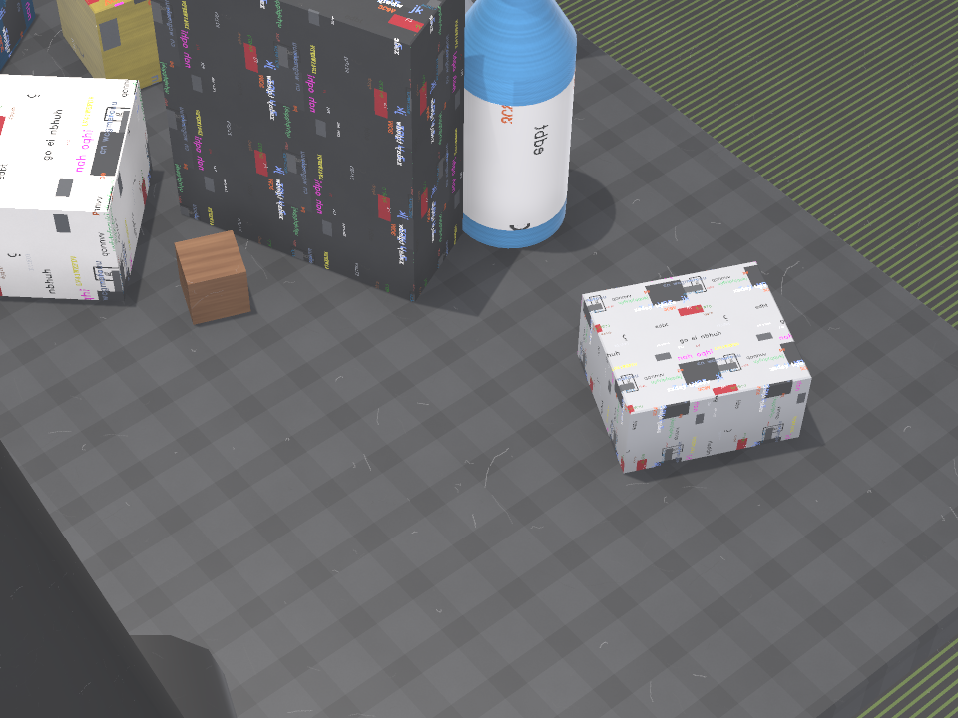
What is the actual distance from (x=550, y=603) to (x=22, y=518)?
446 mm

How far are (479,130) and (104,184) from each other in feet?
0.677

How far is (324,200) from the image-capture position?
1.112 m

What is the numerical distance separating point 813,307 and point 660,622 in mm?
233

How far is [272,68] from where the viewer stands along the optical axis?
105.3cm

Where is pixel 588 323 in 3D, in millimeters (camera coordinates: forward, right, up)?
(1077, 58, 19)

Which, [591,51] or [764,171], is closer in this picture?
[591,51]

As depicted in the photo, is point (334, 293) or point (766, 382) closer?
point (766, 382)

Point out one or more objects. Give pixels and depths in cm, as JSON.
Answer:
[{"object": "box", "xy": [692, 366], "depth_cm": 104.6}]

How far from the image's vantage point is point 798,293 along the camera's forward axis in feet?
3.769

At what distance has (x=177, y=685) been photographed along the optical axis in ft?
2.576

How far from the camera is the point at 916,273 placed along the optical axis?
2.190 meters

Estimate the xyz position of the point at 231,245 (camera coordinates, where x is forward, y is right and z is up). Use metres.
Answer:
(1.122, -0.138, 0.063)

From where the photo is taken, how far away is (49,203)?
3.559ft

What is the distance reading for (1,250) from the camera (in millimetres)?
1109

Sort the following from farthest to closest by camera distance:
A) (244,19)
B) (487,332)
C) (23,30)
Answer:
(23,30)
(487,332)
(244,19)

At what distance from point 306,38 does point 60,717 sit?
466 millimetres

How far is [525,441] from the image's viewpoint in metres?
1.078
